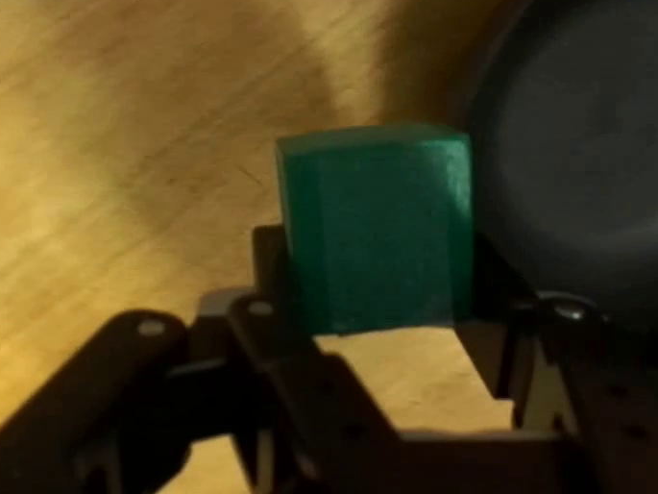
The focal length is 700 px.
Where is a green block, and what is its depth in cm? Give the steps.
Pixel: (377, 231)
Edge pixels: (286, 236), (472, 221)
Span in the image = √((472 - 286)² + (236 - 221)²) = 187 px
Actual span ≈ 3.8 cm
Depth = focal length × actual span / span in the image = 700 × 3.8 / 187 = 14.2 cm
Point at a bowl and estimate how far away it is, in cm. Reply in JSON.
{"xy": [649, 116], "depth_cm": 23.4}
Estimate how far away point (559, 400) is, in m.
0.098
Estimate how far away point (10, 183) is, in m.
0.252
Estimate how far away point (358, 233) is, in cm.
14.4
